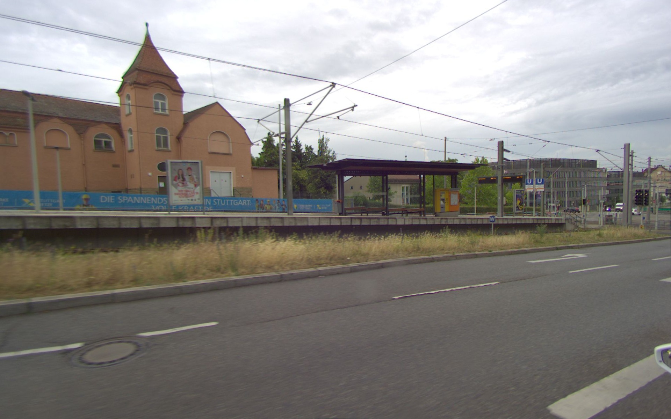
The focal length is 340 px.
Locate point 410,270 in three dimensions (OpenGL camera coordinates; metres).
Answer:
(1.80, -1.39, -8.61)

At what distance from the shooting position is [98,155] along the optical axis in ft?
121

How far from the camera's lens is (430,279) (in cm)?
745

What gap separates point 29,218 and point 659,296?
15668mm

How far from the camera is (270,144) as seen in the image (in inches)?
2549

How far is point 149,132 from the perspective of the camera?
36799 millimetres

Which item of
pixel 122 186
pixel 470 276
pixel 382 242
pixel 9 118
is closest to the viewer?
pixel 470 276

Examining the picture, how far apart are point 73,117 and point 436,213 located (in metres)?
38.0

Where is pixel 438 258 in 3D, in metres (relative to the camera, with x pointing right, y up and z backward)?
(3.15, -1.39, -10.78)

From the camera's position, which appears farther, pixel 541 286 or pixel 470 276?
pixel 470 276

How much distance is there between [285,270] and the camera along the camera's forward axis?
7.56 metres

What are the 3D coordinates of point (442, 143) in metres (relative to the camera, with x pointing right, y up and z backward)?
(16.06, 10.06, -52.76)

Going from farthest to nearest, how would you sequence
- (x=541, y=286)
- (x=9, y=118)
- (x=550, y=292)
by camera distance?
1. (x=9, y=118)
2. (x=541, y=286)
3. (x=550, y=292)

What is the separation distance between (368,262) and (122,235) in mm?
9078

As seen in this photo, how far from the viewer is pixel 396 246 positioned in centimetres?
1104

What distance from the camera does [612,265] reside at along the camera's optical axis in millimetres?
9706

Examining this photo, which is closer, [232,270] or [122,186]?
[232,270]

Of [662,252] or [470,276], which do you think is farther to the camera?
[662,252]

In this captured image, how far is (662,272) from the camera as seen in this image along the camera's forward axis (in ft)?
28.2

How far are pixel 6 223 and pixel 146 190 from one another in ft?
94.7

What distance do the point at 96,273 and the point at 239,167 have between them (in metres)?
39.9

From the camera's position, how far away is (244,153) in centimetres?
4500

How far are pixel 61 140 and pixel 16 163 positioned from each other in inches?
167
